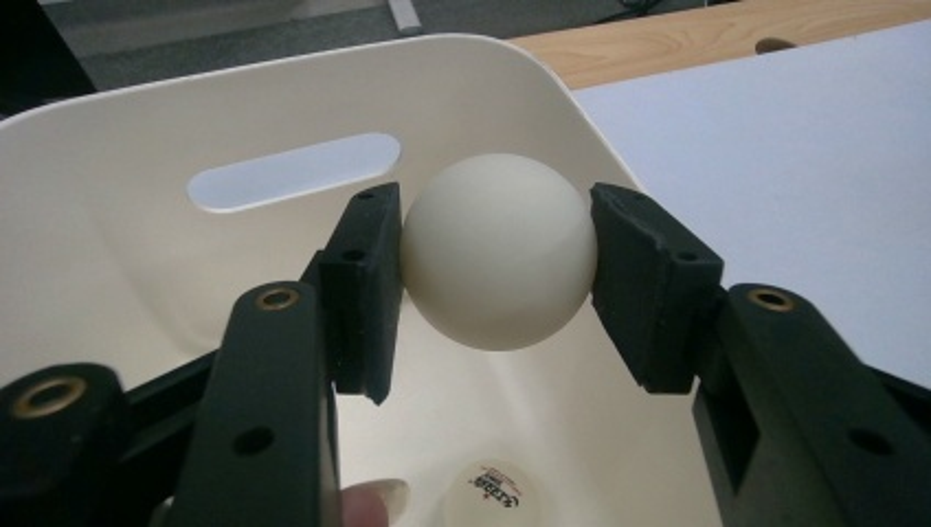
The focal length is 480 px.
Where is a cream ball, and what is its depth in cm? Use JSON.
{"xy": [499, 251], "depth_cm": 9.9}
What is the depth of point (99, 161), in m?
0.156
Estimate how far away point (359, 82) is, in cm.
16.6
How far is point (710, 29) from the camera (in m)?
0.464
